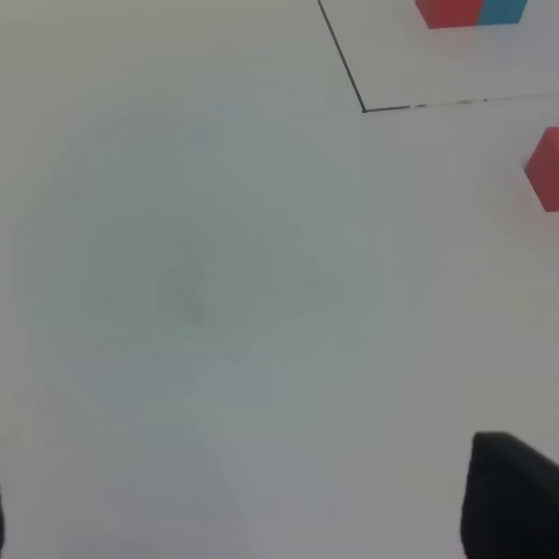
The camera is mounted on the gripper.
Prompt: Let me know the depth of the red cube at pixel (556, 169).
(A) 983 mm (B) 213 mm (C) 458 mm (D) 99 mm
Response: C

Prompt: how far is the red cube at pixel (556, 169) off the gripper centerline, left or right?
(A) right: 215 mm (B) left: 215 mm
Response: A

